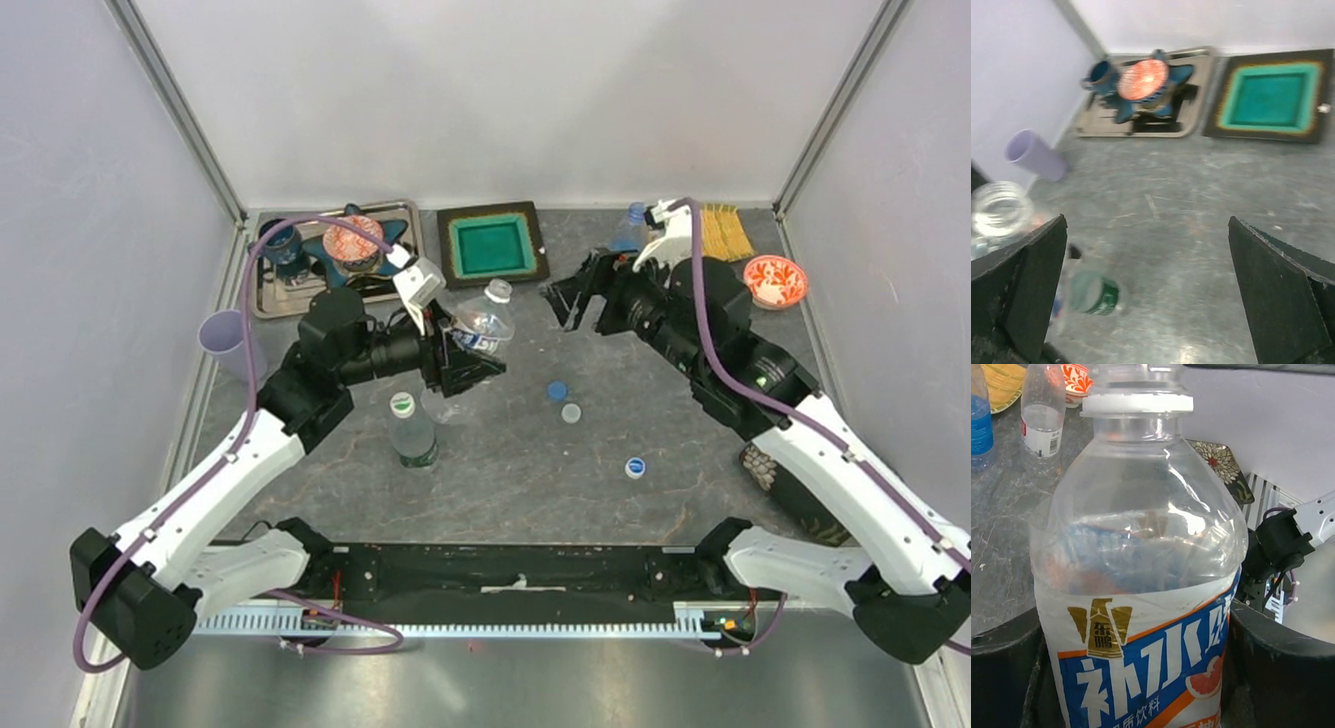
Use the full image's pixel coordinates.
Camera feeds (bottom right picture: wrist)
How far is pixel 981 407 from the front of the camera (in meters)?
0.406

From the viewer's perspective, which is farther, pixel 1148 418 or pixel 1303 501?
pixel 1303 501

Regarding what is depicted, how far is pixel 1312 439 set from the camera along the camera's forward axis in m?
0.677

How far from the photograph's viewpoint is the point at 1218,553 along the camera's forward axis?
0.077 metres

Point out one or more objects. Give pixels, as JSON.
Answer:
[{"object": "clear bottle", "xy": [1045, 410]}, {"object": "white ring", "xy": [1137, 402]}]

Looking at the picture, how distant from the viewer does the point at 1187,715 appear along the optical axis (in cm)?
8.4

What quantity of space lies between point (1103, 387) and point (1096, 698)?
80mm

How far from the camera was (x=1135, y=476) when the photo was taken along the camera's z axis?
0.256ft

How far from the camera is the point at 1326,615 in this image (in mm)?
605

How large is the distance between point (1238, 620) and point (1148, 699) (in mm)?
36

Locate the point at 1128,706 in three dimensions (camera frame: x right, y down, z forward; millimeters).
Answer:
(-7, 43, 78)

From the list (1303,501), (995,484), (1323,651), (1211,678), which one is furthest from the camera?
(1303,501)

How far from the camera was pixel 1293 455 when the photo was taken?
71.9cm

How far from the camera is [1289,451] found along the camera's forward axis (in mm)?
714

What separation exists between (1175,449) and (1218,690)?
0.236ft

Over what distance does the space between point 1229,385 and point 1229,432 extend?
0.356 ft

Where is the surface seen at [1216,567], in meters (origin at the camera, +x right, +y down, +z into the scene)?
(0.016, 0.005, 0.075)

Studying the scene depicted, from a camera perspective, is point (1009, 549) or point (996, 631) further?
point (1009, 549)
